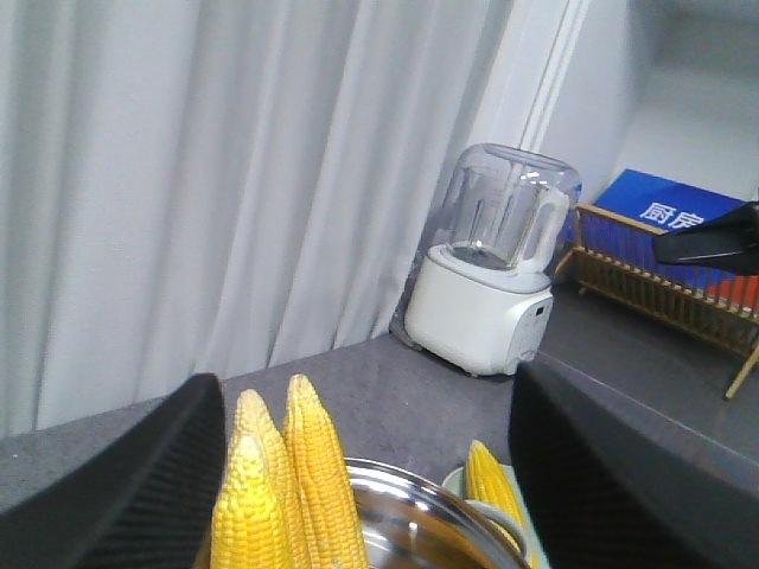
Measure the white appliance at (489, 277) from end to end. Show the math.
True size ≈ 36.6 cm
Edges: (460, 366), (531, 153)
Apparent size = √((531 - 460)² + (366 - 153)²) = 225 px
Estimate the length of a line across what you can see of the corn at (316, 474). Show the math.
True size ≈ 3.4 cm
Edges: (299, 478), (345, 468)
Apparent size = √((345 - 299)² + (478 - 468)²) = 47 px
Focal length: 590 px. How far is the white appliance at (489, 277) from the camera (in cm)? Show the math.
Distance = focal length · true size / apparent size = 590 · 36.6 / 225 = 96.0 cm
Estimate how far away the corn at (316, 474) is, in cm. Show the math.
Distance = focal length · true size / apparent size = 590 · 3.4 / 47 = 42.7 cm
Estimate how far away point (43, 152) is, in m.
0.525
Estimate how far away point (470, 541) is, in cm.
44.6
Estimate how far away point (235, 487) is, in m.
0.320
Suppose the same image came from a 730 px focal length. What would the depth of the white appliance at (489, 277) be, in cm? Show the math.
Distance = focal length · true size / apparent size = 730 · 36.6 / 225 = 118.7 cm
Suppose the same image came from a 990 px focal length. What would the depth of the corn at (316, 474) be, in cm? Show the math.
Distance = focal length · true size / apparent size = 990 · 3.4 / 47 = 71.6 cm
